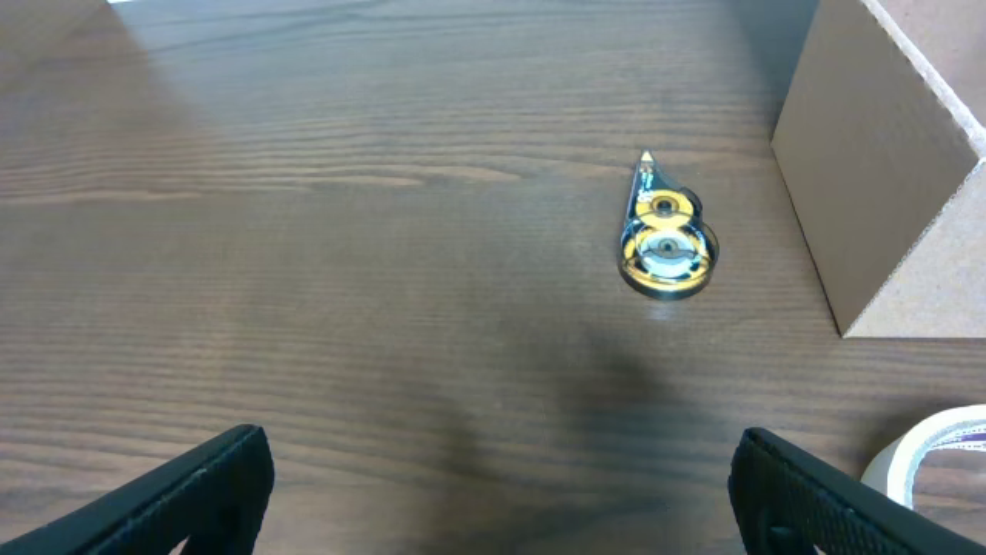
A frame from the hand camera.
If a vertical crop line were drawn between the black correction-tape dispenser at pixel (669, 244) and the tape roll at pixel (952, 430), which side, left or right, should you keep to retain the tape roll at pixel (952, 430)?
Answer: right
Sorting detections by x descending, would the tape roll at pixel (952, 430) come after or before an object sitting exactly at the image centre?
Answer: before
Suppose one were moved onto the camera's line of sight to the other, both keeping their distances. Which of the tape roll at pixel (952, 430) or the black correction-tape dispenser at pixel (669, 244) would be blocked?
Answer: the black correction-tape dispenser
Under the rule 'ignore the black correction-tape dispenser at pixel (669, 244) unless it is the farther of it and the tape roll at pixel (952, 430) from the lens', is the black correction-tape dispenser at pixel (669, 244) ignored?
Answer: no
